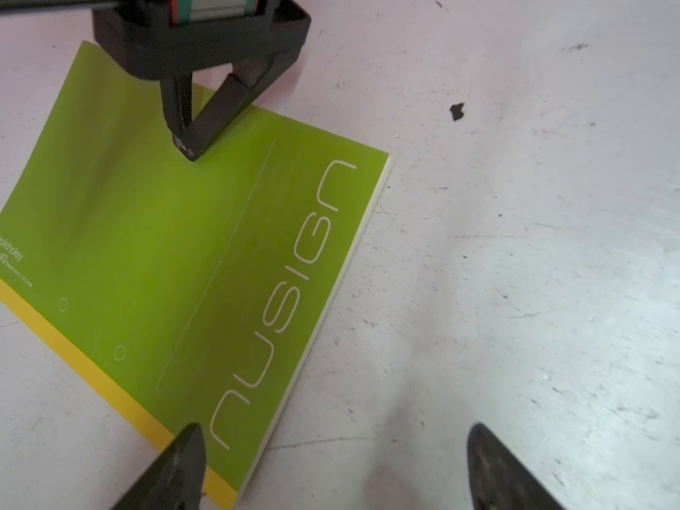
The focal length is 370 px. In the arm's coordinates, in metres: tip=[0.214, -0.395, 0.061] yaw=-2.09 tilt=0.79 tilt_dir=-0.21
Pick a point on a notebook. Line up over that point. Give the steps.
Notebook: at (166, 264)
Where the gripper would land: (371, 414)
Gap right in the image: about -0.100 m
Gap up in the image: about 0.059 m
Image right, in the arm's axes = (cos(yaw), sin(yaw)) = (cos(-2.09), sin(-2.09)) = (-0.496, -0.868)
Image up, in the arm's axes = (-sin(yaw), cos(yaw)) = (0.868, -0.496)
Move = gap right * image right + gap up * image up = -0.100 * (-0.496, -0.868) + 0.059 * (0.868, -0.496) = (0.101, 0.058) m
Target = tip + move = (0.214, -0.395) + (0.101, 0.058) = (0.315, -0.337) m
Length of the move = sqrt(0.101^2 + 0.058^2) = 0.116 m
Lined up before the move (within 0.02 m)? 0.116 >= 0.02, so no
